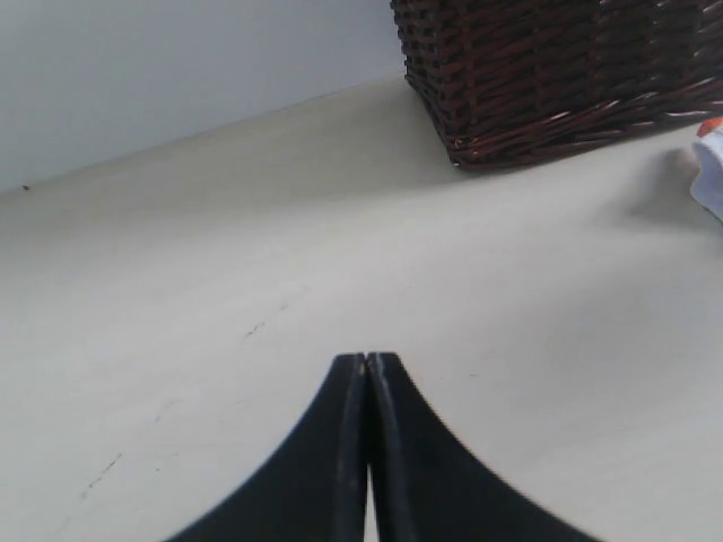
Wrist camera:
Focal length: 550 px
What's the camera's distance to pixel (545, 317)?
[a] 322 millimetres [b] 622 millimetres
[a]

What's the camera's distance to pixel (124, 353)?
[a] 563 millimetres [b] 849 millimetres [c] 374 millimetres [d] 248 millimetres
[c]

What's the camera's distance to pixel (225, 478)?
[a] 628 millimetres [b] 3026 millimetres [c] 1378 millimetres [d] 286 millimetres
[d]

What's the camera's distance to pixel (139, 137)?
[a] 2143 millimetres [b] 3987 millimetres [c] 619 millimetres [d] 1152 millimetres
[c]

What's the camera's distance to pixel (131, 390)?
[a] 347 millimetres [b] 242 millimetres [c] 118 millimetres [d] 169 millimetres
[a]

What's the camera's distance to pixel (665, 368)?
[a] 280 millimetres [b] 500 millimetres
[a]

